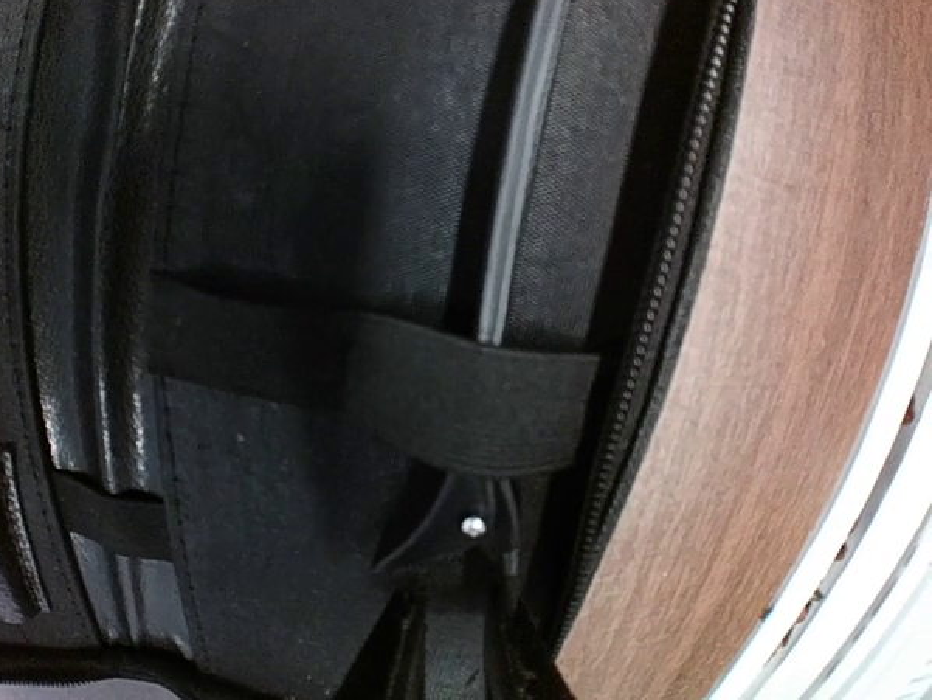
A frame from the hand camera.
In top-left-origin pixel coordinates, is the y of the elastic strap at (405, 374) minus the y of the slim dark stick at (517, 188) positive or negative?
Positive

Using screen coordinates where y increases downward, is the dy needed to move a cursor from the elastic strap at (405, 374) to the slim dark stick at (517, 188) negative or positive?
Negative

